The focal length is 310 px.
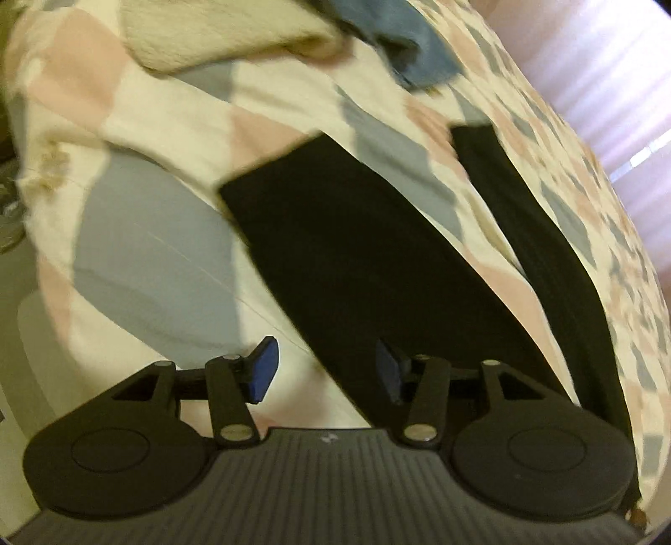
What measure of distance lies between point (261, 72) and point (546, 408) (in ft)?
1.104

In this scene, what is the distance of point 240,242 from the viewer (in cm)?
21.7

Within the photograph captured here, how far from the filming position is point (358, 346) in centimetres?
19.8

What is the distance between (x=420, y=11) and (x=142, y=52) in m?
0.640

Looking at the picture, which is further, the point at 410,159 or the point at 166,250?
the point at 410,159

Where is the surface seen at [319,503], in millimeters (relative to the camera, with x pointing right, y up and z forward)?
(-2, -40, 42)

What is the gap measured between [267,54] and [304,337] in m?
0.287

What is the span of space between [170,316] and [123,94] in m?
0.214

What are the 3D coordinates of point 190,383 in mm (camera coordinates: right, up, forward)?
(-44, -36, 87)

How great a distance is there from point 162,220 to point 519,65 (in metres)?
1.928

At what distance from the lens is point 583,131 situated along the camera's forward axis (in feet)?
3.894

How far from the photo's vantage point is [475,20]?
2.232 ft

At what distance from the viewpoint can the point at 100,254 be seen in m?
0.169

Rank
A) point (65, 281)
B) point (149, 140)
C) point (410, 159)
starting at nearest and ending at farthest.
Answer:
1. point (65, 281)
2. point (149, 140)
3. point (410, 159)

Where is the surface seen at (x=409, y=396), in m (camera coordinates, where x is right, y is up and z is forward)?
(0.027, -0.044, 0.098)

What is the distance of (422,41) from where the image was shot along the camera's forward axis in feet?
1.223

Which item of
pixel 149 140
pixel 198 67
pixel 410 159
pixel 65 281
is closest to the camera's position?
pixel 65 281

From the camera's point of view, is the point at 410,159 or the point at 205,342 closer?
the point at 205,342

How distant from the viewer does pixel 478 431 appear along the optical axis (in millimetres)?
57

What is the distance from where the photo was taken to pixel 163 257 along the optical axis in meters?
0.189

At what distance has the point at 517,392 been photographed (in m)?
0.078

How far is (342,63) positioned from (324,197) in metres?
0.218

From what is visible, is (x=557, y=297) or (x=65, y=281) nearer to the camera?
(x=65, y=281)
